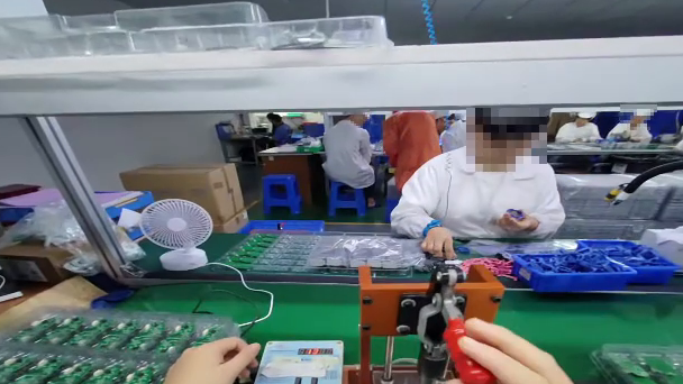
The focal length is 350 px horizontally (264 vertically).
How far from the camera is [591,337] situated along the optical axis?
2.649ft

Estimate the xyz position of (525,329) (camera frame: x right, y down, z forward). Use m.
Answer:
(0.450, 0.432, 0.762)

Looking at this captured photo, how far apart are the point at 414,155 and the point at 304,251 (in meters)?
2.054

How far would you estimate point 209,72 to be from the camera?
1.130ft

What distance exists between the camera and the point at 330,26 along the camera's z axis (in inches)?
12.69

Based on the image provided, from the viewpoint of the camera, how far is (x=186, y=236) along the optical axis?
0.900m

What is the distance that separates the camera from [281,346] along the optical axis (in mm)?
479

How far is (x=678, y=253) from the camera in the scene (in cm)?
80.3

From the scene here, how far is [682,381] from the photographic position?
1.313 ft

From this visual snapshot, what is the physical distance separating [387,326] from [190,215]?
2.326 feet

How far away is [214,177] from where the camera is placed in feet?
7.391

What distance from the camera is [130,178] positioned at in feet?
7.338

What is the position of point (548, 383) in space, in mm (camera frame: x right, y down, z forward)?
(109, 129, 152)

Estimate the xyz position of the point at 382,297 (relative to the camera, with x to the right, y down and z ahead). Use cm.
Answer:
(3.6, 11.8, 28.5)

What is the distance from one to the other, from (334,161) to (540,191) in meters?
2.580
